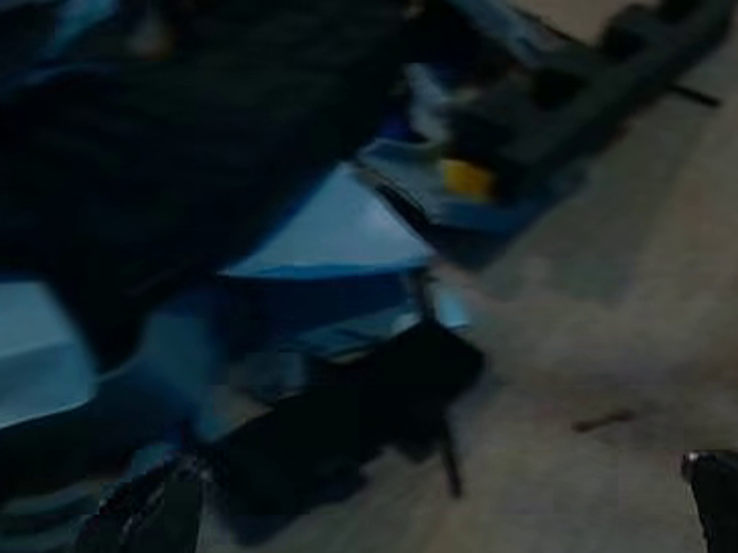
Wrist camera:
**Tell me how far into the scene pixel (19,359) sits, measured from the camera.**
~190 mm

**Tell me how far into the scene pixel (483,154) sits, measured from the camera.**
~283 mm

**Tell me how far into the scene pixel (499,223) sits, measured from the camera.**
~296 mm

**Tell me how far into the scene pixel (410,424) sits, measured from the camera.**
~237 mm

